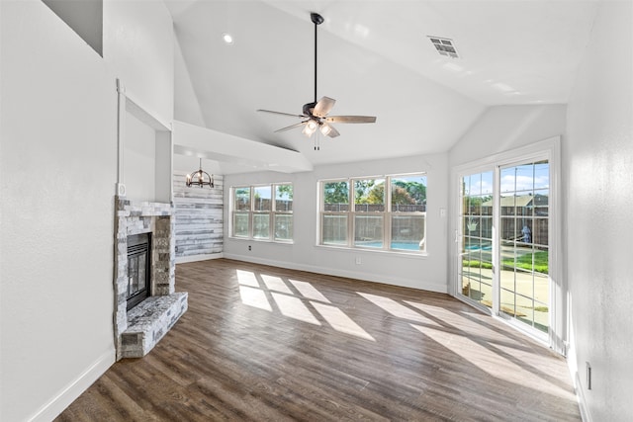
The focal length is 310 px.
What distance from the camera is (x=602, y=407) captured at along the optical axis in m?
1.67

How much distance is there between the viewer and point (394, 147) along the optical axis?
5.63 m

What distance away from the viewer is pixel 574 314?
2713mm

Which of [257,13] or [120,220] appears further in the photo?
[257,13]

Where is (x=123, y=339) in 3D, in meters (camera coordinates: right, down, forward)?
(-1.90, 1.26, 3.01)

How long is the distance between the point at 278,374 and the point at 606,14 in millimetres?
3231

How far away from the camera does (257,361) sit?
2.95 meters

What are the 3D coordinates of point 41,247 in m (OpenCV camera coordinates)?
(-1.84, 0.24, 2.05)

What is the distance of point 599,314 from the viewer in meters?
1.73

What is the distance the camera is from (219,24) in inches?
175

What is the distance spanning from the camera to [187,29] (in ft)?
15.4

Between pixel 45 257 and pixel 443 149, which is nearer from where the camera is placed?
pixel 45 257

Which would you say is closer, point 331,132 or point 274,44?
point 331,132

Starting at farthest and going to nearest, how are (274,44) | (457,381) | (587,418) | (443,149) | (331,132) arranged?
(443,149), (274,44), (331,132), (457,381), (587,418)

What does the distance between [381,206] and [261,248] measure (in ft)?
11.6

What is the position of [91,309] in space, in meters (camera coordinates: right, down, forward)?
(-1.89, 0.83, 2.59)

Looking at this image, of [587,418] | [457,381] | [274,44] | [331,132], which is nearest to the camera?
[587,418]

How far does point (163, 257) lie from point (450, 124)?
15.1ft

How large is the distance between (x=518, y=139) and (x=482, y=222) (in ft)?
4.24

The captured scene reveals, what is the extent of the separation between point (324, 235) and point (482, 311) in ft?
11.8

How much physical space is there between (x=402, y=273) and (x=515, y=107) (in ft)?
11.0

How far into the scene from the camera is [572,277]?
109 inches

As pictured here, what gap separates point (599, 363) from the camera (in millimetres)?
1727
